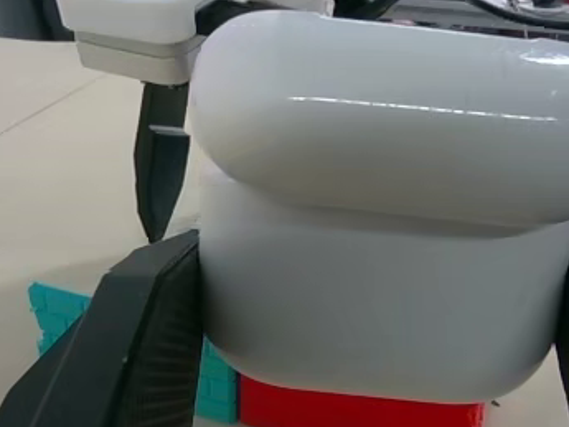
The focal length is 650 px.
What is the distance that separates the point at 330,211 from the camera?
8.3 centimetres

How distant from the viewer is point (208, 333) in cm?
9.5

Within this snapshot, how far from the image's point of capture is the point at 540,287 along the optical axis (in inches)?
3.34

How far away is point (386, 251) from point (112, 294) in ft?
0.111

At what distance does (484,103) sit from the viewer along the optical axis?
0.073 meters

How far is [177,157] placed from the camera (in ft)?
0.909

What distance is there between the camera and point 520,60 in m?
0.076

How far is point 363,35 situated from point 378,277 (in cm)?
3.1

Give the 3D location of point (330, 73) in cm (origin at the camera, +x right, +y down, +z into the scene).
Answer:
(0.5, -1.6, 7.5)

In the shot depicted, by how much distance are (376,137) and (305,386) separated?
0.127ft

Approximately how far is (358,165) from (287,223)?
1.4 centimetres

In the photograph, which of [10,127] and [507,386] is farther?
[10,127]

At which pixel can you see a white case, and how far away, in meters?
(408, 221), 0.082 meters

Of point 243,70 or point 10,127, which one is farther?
point 10,127

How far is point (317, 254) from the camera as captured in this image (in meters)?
0.085

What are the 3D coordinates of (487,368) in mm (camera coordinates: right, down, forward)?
(28, 21, 87)

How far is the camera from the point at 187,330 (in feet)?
0.288
